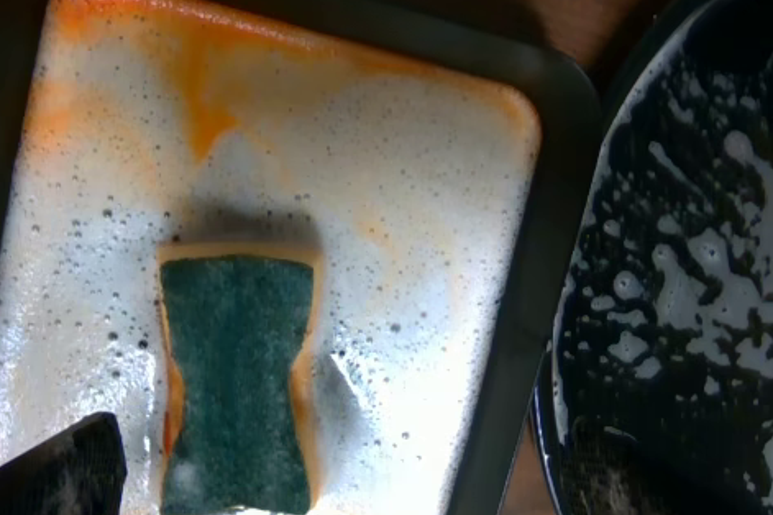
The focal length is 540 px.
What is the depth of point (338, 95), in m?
0.18
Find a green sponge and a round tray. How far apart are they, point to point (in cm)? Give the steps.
Green sponge: pixel (237, 376), depth ≈ 17.0 cm
Round tray: pixel (736, 255), depth ≈ 22.1 cm
Offset across the image ≈ 20.2 cm
Depth offset = 22.1 - 17.0 = 5.1 cm
Straight-line distance = √(offset across the image² + depth offset²) = √(20.2² + 5.1²) = 20.8 cm
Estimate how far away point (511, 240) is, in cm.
19.5
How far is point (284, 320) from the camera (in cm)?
17.0
